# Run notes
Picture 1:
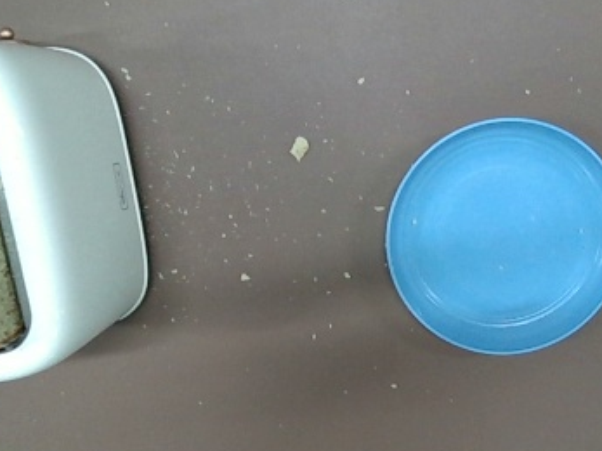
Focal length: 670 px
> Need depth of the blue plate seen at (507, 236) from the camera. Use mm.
556
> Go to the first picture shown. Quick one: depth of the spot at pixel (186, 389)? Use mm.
617
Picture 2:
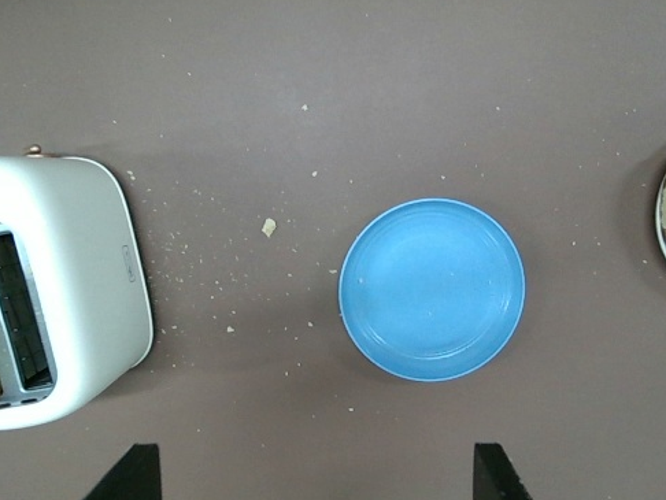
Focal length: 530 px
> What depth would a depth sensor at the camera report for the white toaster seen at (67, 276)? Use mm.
433
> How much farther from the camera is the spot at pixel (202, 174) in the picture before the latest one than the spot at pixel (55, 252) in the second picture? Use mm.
155
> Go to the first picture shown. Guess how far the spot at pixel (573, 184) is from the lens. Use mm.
540
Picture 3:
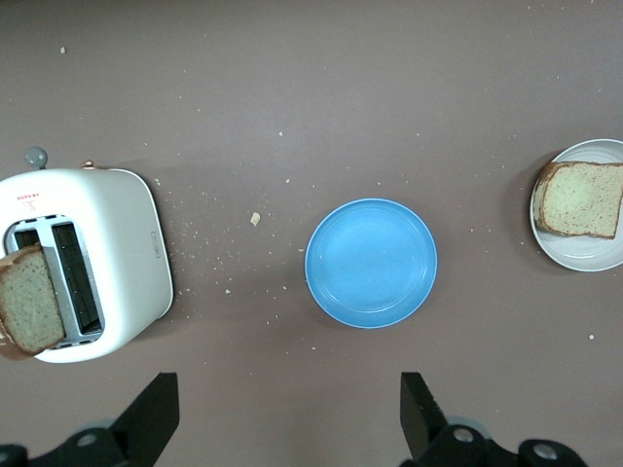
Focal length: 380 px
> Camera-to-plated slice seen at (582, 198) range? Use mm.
547
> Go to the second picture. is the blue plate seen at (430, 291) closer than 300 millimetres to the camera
no
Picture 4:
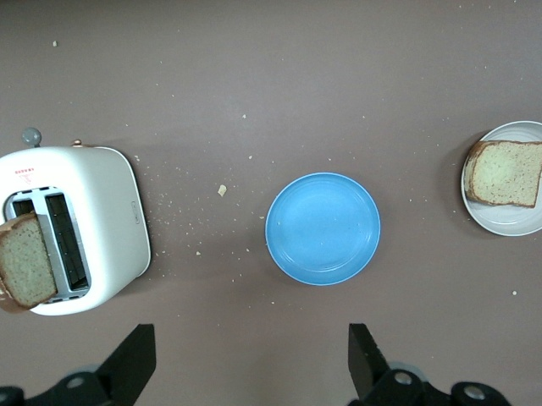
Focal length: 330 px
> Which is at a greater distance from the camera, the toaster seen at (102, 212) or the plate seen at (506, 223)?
plate
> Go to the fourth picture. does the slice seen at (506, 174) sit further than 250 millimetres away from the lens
yes
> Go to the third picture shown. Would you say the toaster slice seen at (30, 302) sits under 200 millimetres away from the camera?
no
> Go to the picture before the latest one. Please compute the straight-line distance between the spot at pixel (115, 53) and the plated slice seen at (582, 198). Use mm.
710
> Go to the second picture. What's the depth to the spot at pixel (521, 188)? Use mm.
567
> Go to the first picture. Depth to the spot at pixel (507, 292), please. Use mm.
564
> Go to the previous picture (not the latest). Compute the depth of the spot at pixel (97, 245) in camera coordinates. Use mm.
414
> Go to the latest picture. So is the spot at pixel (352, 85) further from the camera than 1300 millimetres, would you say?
no
